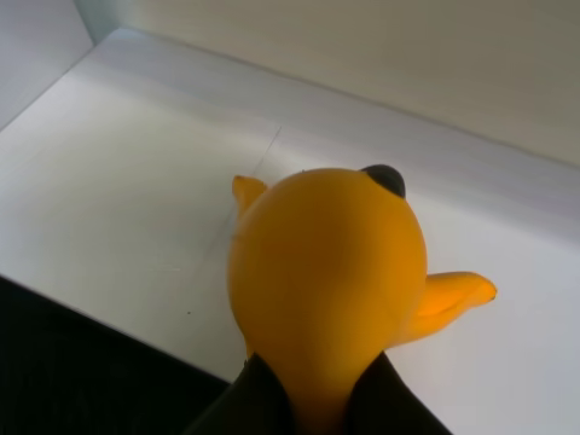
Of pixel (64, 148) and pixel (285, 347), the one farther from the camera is pixel (64, 148).
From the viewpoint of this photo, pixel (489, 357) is 7 inches away.
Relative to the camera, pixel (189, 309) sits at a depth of 7 inches.
